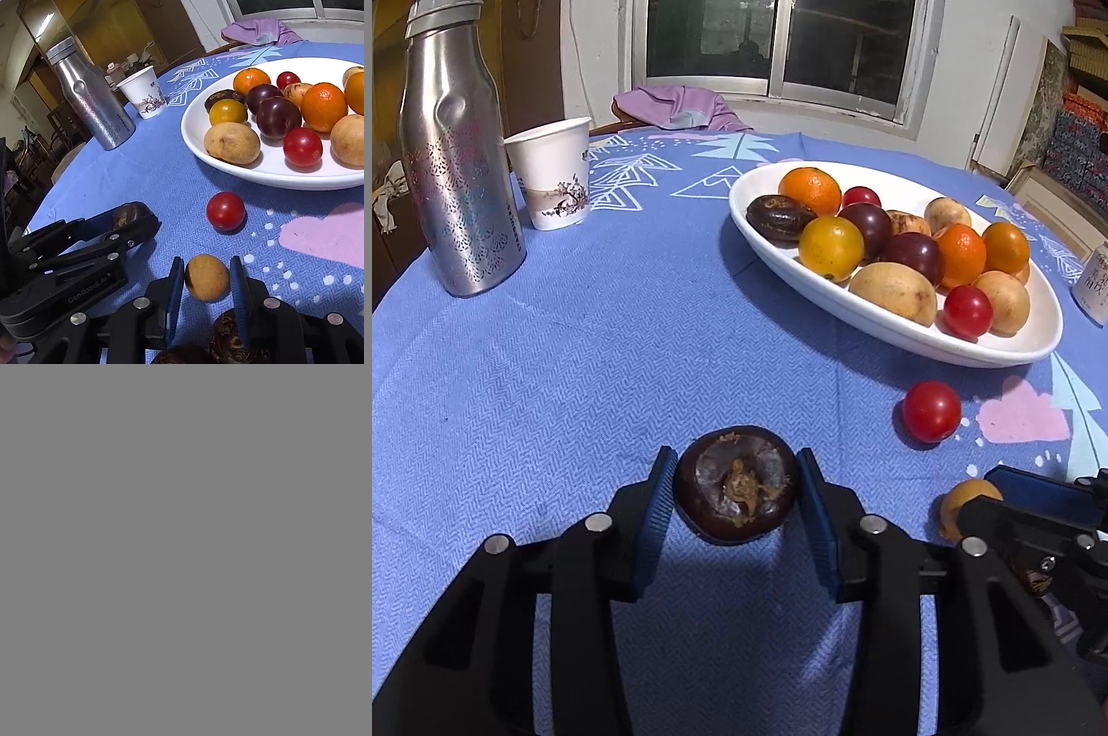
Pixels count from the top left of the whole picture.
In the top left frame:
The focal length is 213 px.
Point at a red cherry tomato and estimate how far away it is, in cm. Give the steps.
Position in the image: (226, 211)
Endpoints: (226, 191), (226, 233)
Size in the image = 233 - 191 = 42 px
Actual size ≈ 2.8 cm
Depth = focal length · actual size / size in the image = 213 · 2.8 / 42 = 14.2 cm
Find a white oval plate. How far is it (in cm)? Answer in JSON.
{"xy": [293, 182], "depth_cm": 11.2}
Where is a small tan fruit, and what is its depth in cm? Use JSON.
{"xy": [206, 280], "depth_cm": 11.4}
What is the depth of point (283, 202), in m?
0.150
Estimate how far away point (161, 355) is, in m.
0.099
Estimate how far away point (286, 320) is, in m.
0.065
